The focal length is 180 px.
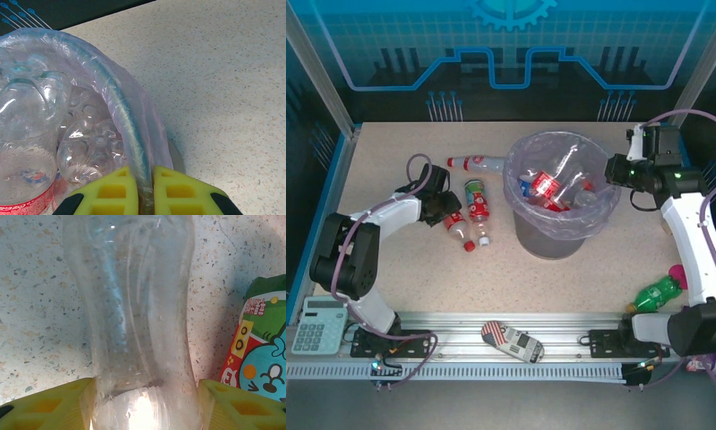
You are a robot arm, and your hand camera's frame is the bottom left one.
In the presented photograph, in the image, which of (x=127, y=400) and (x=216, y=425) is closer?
(x=216, y=425)

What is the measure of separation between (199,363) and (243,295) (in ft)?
0.23

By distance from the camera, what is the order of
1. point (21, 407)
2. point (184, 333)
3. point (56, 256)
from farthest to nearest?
point (184, 333) > point (56, 256) > point (21, 407)

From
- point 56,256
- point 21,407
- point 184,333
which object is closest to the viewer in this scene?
point 21,407

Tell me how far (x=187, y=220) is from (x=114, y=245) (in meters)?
0.06

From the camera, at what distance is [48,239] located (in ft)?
0.34

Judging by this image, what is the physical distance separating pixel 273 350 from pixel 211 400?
0.06 m

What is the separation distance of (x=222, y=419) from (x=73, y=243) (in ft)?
0.39

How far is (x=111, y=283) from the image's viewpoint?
0.12 m

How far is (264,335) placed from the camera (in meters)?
0.11

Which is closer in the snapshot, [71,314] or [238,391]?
[238,391]

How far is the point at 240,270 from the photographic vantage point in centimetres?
14.9

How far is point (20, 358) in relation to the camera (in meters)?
0.11

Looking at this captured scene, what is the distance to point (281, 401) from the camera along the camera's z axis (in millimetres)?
98

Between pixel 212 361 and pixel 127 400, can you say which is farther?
pixel 212 361

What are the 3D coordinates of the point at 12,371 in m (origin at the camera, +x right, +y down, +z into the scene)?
(-0.078, 0.029, 0.106)

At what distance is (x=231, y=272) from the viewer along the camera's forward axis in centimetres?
14.7

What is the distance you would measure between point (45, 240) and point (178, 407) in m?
0.14

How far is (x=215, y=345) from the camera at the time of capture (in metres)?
0.15

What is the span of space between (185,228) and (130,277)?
5.6cm

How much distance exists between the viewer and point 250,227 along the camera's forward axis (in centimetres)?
14.7

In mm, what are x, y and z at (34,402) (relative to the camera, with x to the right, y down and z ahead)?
(-41, 30, 68)

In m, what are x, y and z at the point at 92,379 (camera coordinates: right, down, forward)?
(-0.025, 0.028, 0.089)
